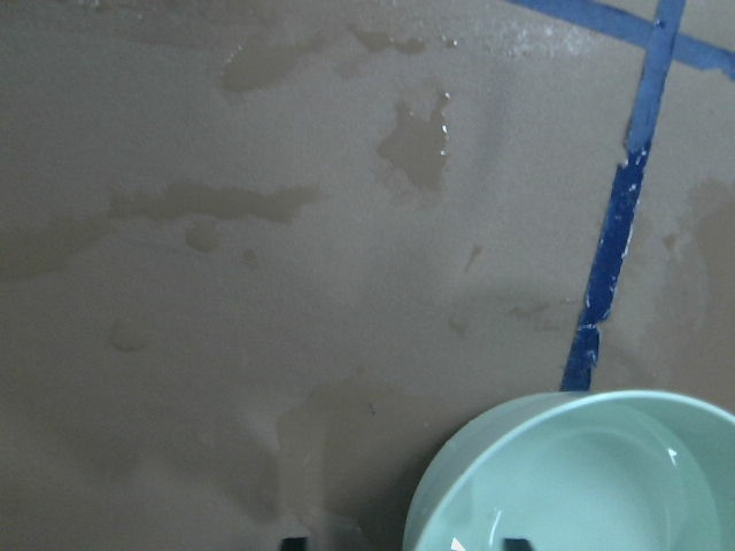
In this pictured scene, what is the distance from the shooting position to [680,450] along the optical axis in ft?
0.553

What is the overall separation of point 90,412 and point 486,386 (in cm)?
12.5

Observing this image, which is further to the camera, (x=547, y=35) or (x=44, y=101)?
(x=547, y=35)

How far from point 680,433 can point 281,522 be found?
0.126 m

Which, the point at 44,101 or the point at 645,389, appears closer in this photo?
the point at 44,101

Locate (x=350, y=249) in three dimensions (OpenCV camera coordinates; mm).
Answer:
(-6, -9, 173)

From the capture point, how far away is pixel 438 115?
17.5 centimetres

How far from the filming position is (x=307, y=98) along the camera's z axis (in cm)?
17.0

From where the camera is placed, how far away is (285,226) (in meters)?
0.170

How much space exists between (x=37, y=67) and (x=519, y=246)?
16.0 cm

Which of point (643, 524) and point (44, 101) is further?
point (643, 524)

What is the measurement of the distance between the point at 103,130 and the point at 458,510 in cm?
16.2

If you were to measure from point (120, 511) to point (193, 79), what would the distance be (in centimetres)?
13.5

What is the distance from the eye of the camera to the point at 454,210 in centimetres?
17.7

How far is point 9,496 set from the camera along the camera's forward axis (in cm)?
16.0

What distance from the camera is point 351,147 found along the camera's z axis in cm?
17.2

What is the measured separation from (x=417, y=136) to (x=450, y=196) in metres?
0.023

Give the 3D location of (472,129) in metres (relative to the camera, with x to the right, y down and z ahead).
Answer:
(0.035, -0.050, 0.177)

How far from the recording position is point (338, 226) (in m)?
0.172

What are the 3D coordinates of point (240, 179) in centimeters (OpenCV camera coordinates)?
(-4.0, -3.1, 16.8)

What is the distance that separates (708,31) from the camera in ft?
0.614
